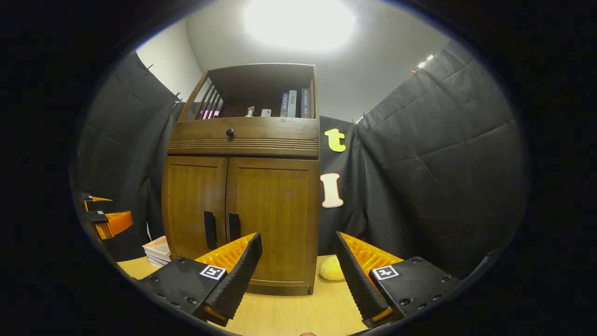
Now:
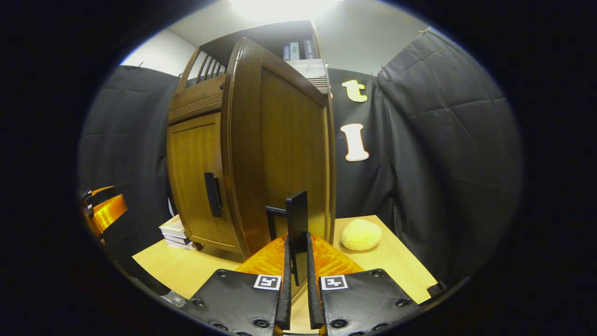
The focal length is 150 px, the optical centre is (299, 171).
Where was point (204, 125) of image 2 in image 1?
[206, 166]
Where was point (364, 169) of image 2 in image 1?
[338, 214]
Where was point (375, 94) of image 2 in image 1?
[353, 144]
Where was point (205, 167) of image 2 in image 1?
[202, 205]
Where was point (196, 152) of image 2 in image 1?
[194, 189]
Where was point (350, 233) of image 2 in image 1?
[327, 267]
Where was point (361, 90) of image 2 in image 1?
[341, 140]
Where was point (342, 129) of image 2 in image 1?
[321, 178]
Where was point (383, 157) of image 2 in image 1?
[356, 203]
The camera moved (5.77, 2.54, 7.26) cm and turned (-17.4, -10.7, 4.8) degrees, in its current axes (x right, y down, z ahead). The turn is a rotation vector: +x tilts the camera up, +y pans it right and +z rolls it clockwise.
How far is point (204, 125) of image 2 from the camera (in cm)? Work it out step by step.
Match in image 1: (206, 166)
Lens distortion: too large to triangulate
Depth by eye ≈ 34.8 cm
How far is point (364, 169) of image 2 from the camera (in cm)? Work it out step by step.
Match in image 1: (338, 214)
Lens distortion: too large to triangulate
Depth by eye ≈ 110.0 cm
